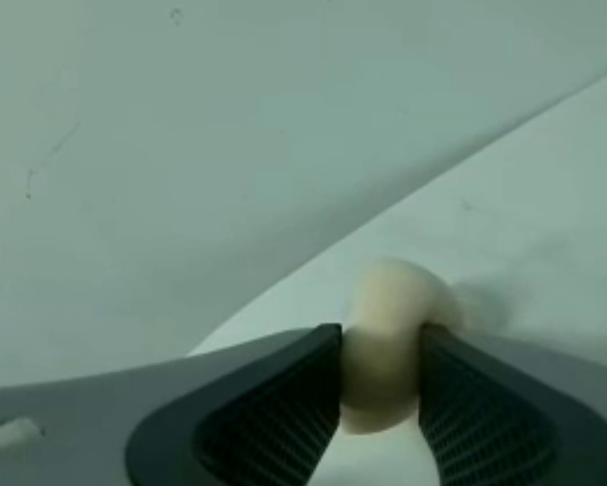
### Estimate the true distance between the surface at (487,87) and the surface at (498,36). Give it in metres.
Approximately 0.031 m.

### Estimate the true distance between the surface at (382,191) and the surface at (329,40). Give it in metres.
Approximately 0.104 m.

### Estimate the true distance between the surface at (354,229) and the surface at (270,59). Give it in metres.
Approximately 0.130 m.

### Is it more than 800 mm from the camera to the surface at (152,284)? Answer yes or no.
no

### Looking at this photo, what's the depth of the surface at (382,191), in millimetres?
Depth: 229 mm.

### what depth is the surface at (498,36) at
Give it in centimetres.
Around 14.6 cm.

